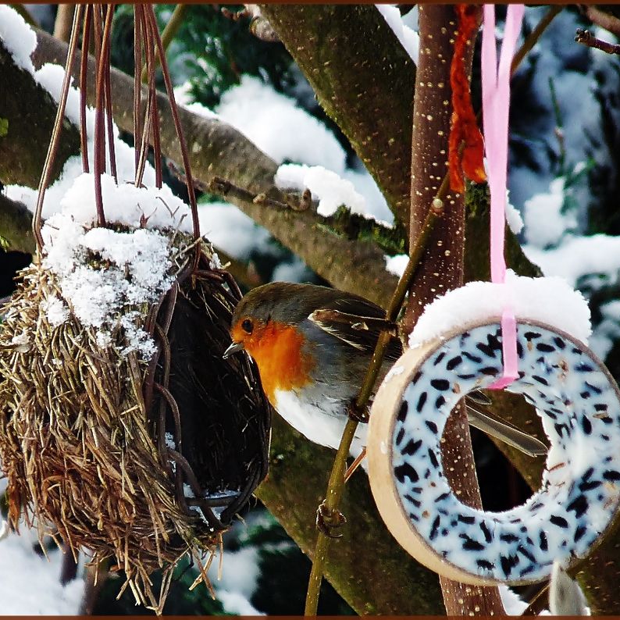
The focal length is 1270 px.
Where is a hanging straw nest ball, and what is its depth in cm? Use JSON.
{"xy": [126, 411], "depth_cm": 53.3}
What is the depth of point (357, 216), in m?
0.75
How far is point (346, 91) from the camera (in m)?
0.74
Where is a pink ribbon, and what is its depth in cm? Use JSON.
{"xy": [499, 161], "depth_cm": 44.9}
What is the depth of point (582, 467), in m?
0.47
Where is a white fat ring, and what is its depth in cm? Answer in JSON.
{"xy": [566, 472], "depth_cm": 47.5}
